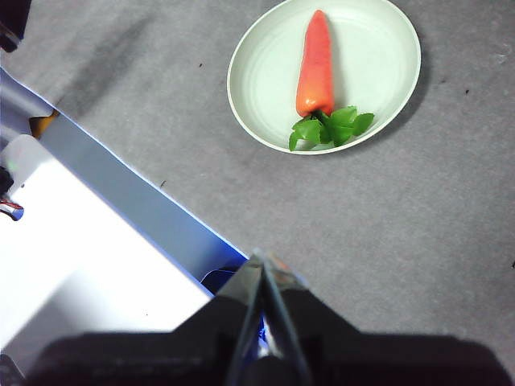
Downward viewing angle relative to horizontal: 66°
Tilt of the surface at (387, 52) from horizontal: 22°
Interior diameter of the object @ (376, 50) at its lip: 19 cm
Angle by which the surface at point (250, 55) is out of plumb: 39°
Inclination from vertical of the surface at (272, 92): 88°
